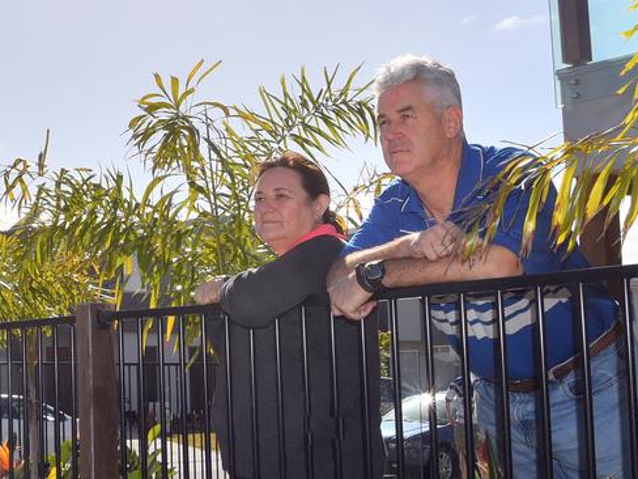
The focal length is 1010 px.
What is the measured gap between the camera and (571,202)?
216cm

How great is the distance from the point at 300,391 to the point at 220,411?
34cm

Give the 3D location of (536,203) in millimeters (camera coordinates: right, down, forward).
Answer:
(468, -77, 2195)

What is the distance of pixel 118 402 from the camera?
3.47 m

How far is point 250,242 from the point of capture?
20.2ft

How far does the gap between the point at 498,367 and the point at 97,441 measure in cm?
165

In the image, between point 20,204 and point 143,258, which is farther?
point 20,204

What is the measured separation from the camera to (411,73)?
9.12ft

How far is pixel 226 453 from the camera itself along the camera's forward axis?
3.00 meters

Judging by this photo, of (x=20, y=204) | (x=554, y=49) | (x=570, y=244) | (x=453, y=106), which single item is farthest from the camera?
(x=554, y=49)

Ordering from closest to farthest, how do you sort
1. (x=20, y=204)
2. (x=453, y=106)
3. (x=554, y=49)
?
(x=453, y=106) < (x=20, y=204) < (x=554, y=49)

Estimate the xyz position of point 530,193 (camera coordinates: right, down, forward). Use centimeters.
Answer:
(50, -11, 243)

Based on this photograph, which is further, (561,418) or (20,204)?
(20,204)

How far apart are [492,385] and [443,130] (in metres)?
0.69

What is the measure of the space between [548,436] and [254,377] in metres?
0.94

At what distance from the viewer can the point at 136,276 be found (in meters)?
33.3

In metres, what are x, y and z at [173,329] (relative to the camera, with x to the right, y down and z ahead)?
(-0.90, 0.55, 6.23)

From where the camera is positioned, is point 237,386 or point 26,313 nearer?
point 237,386

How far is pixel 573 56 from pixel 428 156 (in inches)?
284

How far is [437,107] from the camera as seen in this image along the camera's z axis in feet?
9.06

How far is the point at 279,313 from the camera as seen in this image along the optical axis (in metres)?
2.70

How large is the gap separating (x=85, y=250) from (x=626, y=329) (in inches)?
201

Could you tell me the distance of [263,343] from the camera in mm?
2900
